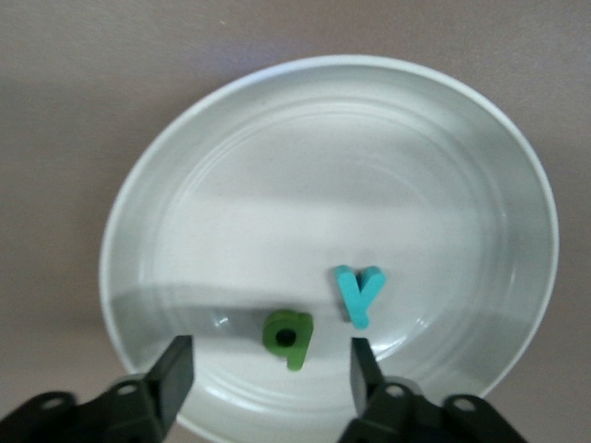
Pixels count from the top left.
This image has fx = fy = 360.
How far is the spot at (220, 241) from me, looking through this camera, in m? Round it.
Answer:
0.17
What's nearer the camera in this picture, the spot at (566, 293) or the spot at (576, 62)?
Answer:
spot at (576, 62)
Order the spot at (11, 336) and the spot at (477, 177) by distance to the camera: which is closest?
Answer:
spot at (477, 177)
